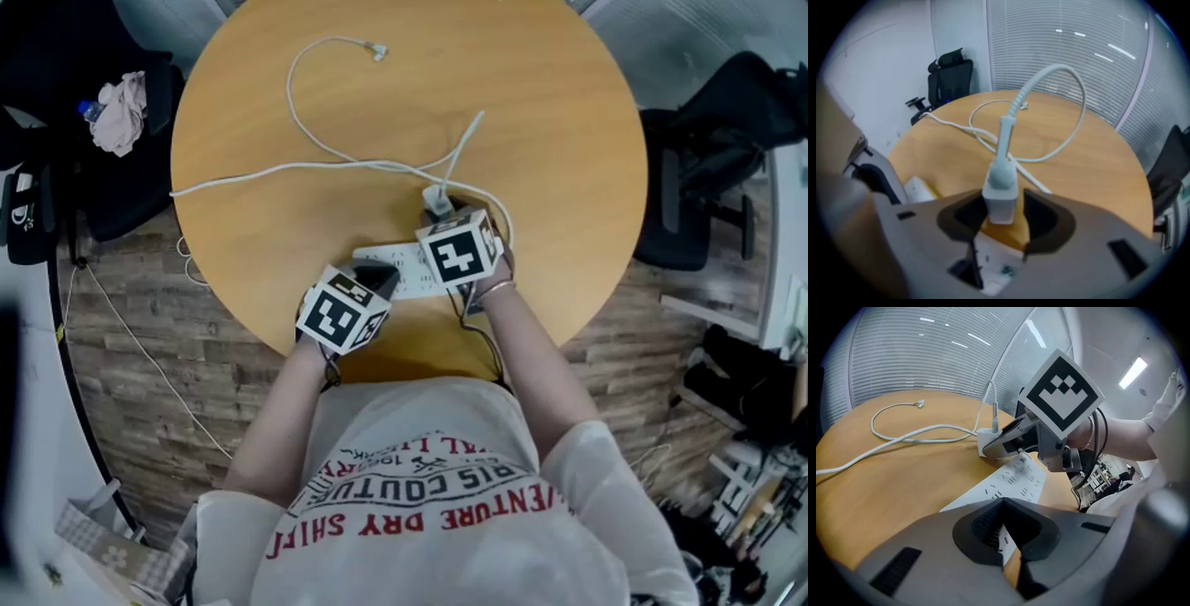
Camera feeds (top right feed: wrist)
**Which is closest to the camera between the surface at <1043, 180> and the surface at <1070, 101>?**
the surface at <1043, 180>

**What's the depth to the surface at <1023, 227>?**
9.0 centimeters

**How far does the surface at <1038, 100> sit from the surface at <1070, 101>?**
28.4 centimeters

**Camera-wise, the surface at <959, 177> or the surface at <1012, 153>, which is closer?**
the surface at <959, 177>

